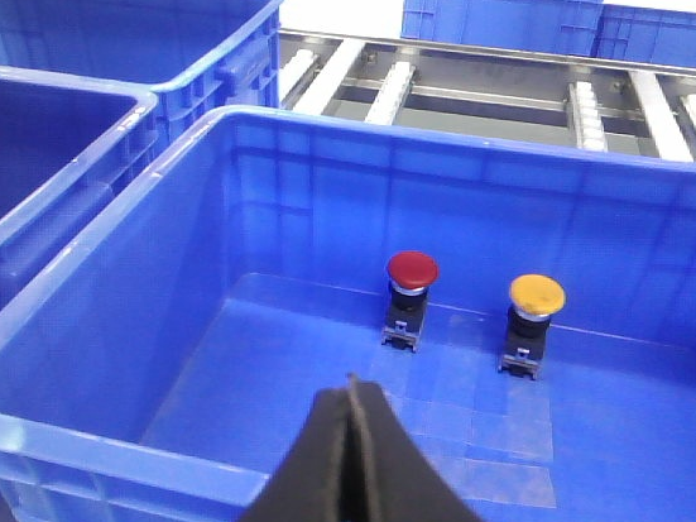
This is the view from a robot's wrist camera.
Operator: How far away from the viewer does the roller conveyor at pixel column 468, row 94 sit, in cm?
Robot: 98
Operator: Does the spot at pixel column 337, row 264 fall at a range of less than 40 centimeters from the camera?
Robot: no
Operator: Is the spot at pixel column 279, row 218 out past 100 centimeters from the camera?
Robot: no
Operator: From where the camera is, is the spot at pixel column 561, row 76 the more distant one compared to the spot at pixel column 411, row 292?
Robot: yes
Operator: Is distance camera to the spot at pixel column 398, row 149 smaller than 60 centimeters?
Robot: yes
